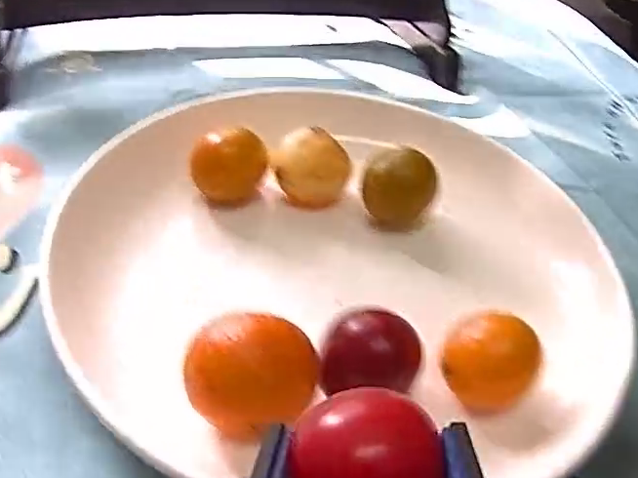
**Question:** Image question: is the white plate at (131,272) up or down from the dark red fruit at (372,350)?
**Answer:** Up.

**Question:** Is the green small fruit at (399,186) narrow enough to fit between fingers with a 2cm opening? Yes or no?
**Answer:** No.

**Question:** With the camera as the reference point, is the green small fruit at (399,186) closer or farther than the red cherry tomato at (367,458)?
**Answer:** Farther.

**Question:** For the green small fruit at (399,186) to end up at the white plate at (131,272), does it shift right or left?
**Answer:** Left.

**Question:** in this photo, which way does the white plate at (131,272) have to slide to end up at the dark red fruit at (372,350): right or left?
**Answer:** Right.

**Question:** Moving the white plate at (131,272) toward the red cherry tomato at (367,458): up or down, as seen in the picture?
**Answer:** Down.

